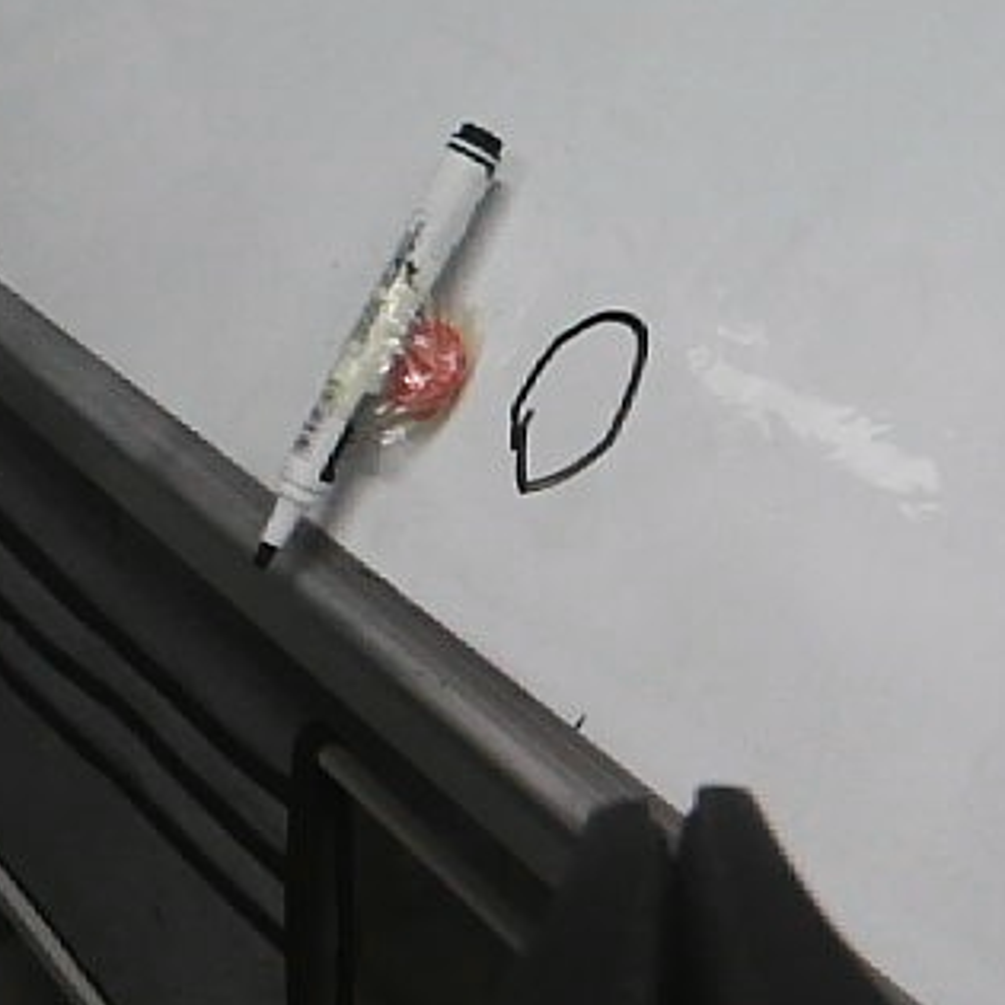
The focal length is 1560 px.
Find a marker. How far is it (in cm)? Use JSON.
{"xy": [464, 173], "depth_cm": 43.4}
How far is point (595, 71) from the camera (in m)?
0.44
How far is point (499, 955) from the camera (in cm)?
52.3
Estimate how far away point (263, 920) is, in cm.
62.9
